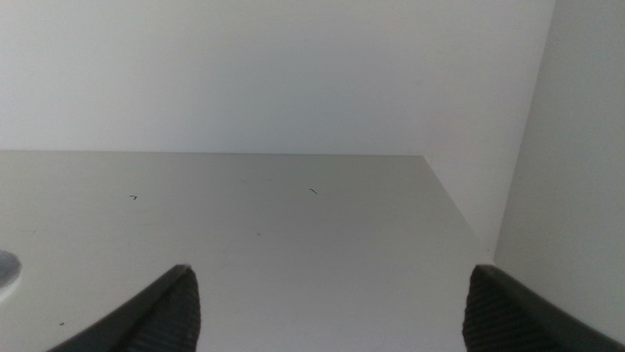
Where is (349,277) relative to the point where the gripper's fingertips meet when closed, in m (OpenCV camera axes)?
(0.032, 0.059, 0.287)

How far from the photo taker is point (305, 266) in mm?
418

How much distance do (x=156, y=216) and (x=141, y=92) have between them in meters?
0.214

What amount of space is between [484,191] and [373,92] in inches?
9.67

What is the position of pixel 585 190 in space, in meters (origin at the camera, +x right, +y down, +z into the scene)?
(0.330, 0.014, 0.523)

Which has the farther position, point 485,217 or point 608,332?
point 485,217

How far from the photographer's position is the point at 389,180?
0.598m

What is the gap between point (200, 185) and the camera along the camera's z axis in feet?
1.856

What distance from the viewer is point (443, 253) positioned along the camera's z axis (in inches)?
17.40

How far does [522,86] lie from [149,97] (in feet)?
1.723

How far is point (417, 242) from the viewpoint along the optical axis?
0.460 meters

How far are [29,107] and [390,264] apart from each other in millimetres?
544

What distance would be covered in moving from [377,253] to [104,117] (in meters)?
0.440

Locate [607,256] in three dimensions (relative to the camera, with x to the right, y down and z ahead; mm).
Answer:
(332, 86, 486)

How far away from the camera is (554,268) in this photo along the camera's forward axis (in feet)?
1.896

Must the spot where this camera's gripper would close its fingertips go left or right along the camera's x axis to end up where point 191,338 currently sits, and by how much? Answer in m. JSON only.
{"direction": "left", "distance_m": 0.037}

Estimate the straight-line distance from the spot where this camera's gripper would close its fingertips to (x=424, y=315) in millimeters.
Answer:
271

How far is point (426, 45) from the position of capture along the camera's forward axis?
0.597 m

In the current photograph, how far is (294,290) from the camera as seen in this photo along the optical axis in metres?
0.387

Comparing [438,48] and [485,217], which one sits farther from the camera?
[485,217]

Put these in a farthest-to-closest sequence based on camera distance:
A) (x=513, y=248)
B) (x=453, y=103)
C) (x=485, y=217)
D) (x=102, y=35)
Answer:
(x=485, y=217)
(x=513, y=248)
(x=453, y=103)
(x=102, y=35)

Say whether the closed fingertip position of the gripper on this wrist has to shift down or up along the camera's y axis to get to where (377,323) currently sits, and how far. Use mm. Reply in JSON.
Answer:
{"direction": "down", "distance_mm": 83}

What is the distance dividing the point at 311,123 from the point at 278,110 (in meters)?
0.051

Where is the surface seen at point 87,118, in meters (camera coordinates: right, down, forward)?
(-0.313, -0.085, 0.635)

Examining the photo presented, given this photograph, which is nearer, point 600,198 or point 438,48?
point 600,198

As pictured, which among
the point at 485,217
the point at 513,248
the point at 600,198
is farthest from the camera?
the point at 485,217

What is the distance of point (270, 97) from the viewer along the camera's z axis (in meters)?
0.625
